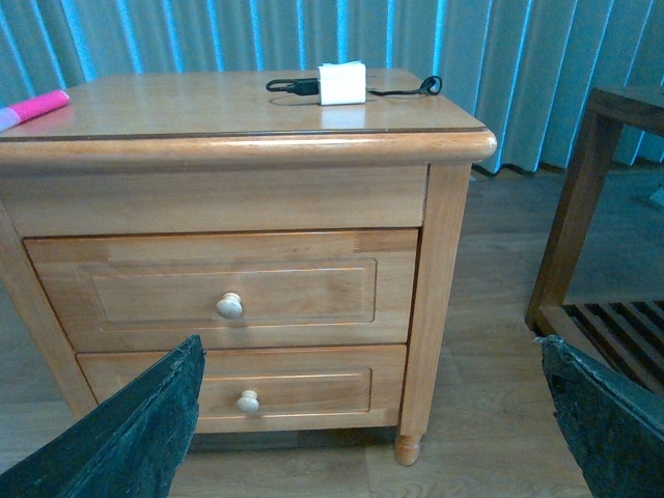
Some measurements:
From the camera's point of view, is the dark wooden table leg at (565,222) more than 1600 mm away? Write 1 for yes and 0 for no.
0
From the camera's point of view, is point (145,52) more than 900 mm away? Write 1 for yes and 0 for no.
1
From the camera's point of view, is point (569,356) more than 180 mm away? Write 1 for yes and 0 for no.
0
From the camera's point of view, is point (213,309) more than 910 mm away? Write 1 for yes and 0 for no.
0
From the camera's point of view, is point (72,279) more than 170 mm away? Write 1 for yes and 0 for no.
1
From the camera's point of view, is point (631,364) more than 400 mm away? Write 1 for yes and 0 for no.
1
